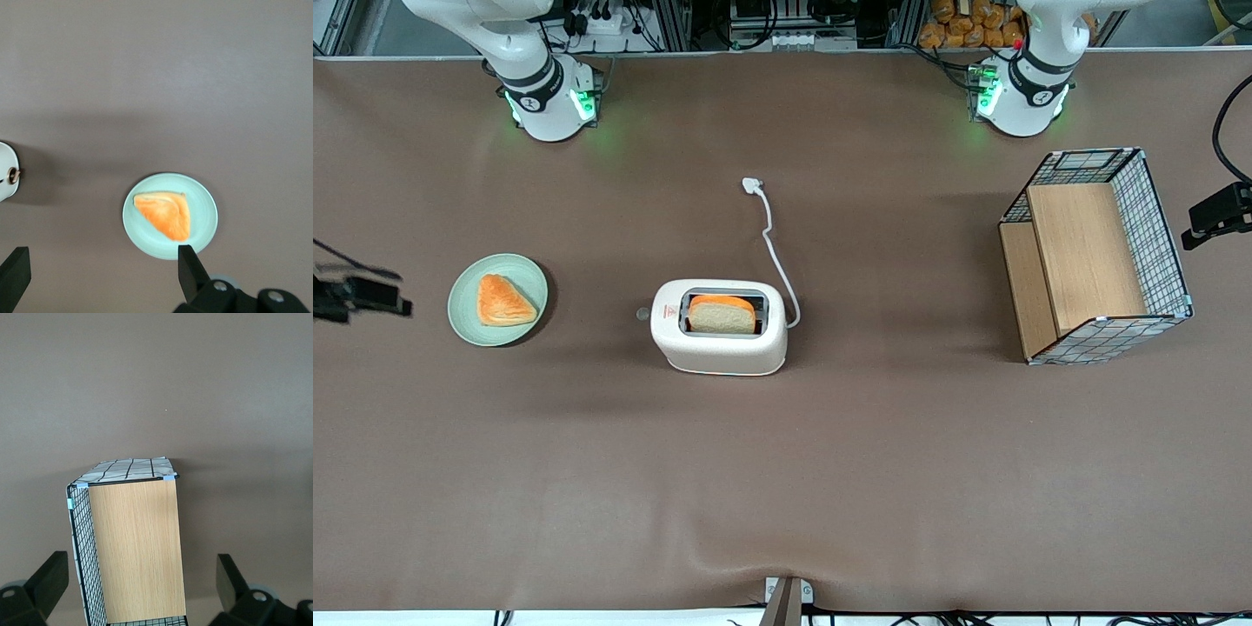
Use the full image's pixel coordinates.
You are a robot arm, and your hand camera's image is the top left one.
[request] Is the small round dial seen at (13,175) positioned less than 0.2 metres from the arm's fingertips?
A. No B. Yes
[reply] A.
